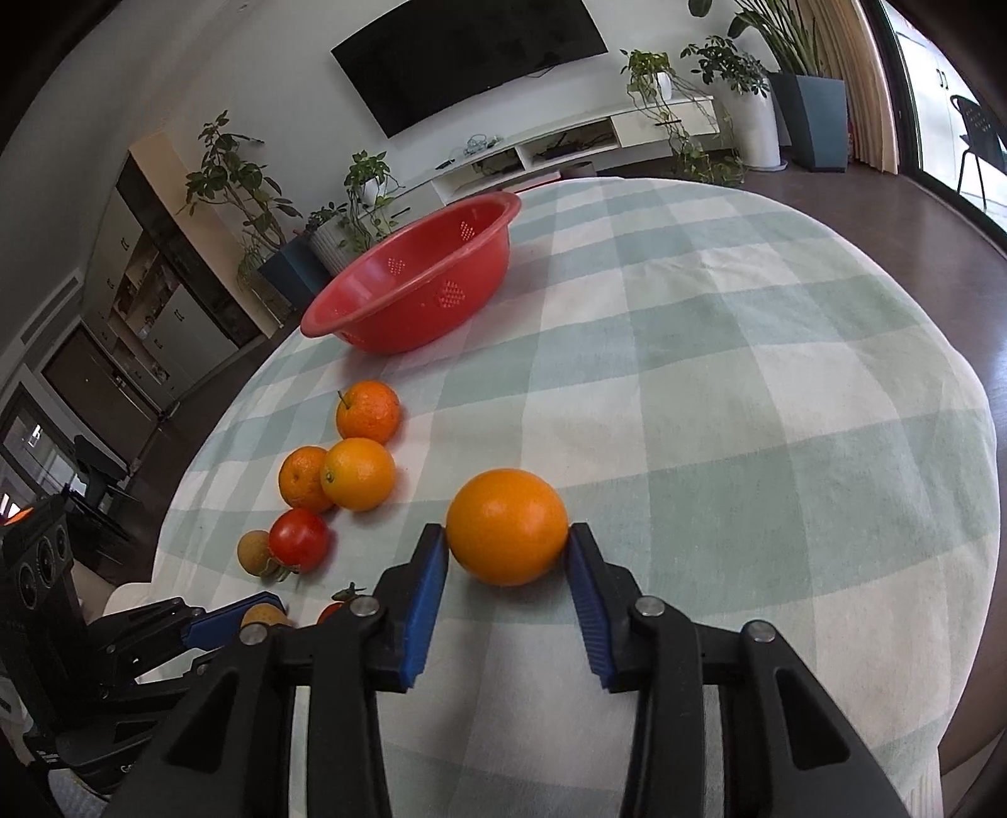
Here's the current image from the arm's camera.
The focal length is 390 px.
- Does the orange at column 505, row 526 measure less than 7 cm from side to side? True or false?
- True.
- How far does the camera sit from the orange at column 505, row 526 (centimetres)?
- 10.8 cm.
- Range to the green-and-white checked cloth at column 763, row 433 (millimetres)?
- 118 mm.
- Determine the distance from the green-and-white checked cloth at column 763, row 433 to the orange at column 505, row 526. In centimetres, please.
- 9.8 cm.
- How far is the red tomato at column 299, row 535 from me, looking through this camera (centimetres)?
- 16.2 cm.
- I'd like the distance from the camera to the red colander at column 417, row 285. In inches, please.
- 7.8 in.
